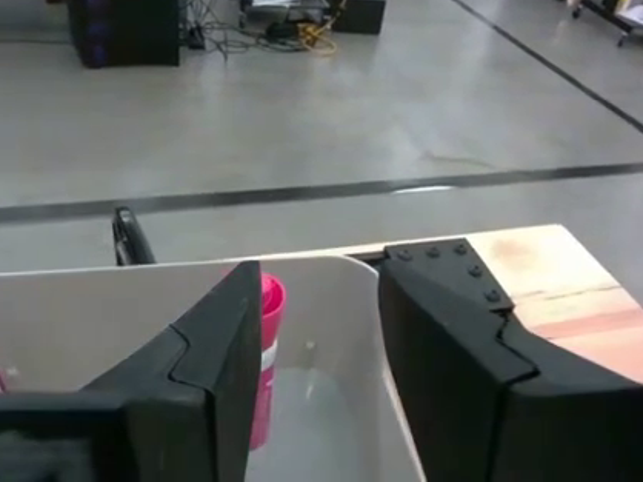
**Question:** A card covers exactly one half of the image, left or right. Which half must it be if the part of the white bin @ (65, 321) is showing?
[1] left
[2] right
**Answer:** 2

**Question:** If you covered the right half of this photo with your hand, would most of the white bin @ (65, 321) still be visible?
[1] no
[2] yes
**Answer:** 2

